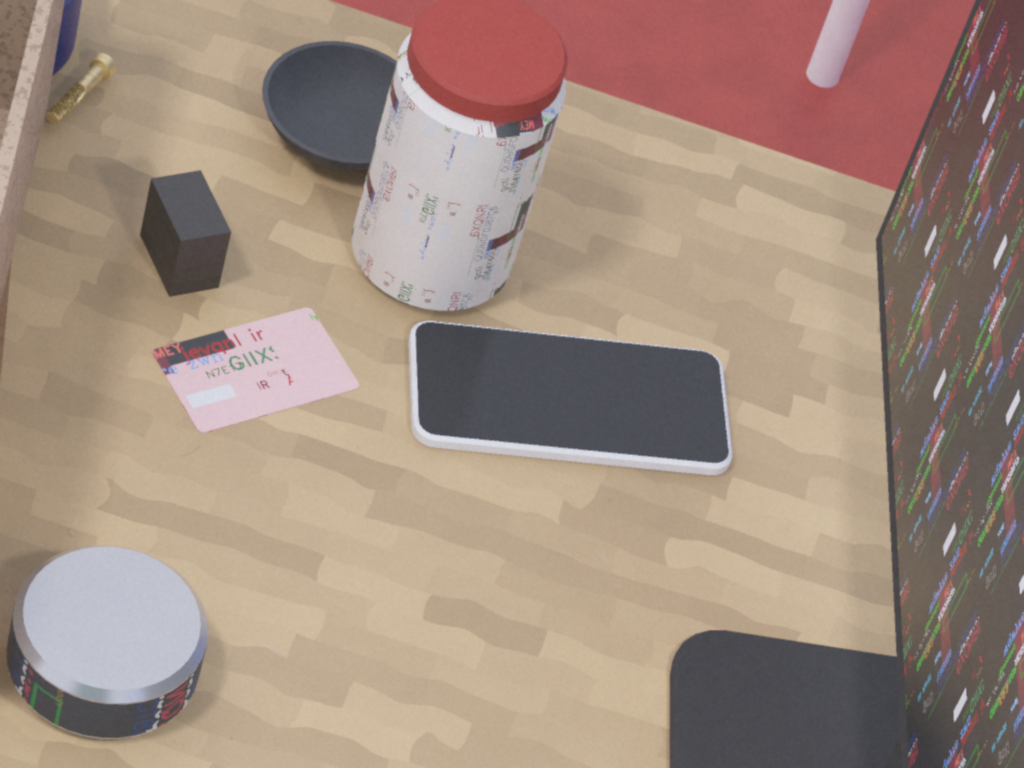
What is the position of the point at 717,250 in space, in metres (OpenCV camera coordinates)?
(0.104, -0.068, 1.868)

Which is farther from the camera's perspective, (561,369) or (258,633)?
(561,369)

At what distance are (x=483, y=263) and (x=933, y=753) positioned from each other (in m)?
0.38

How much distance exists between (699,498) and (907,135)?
137.0 cm

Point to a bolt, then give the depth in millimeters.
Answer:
[82, 87], 1835 millimeters

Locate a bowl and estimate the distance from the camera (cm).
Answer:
[329,101], 187.3 cm

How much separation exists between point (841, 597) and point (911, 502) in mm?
126

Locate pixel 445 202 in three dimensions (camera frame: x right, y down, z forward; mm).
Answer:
(-31, -85, 1736)

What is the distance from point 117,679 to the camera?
1575 millimetres

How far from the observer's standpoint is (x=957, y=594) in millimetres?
1522

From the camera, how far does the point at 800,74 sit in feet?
10.17

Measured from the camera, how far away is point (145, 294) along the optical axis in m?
1.77

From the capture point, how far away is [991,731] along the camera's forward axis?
1.44 meters

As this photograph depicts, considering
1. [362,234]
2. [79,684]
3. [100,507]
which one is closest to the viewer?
[79,684]

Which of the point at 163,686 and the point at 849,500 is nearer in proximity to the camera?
the point at 163,686

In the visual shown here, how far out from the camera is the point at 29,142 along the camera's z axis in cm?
169.9

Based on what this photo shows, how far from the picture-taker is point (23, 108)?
159.2 centimetres

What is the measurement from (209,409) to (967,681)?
1.377ft

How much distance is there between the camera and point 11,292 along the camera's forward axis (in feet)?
5.74
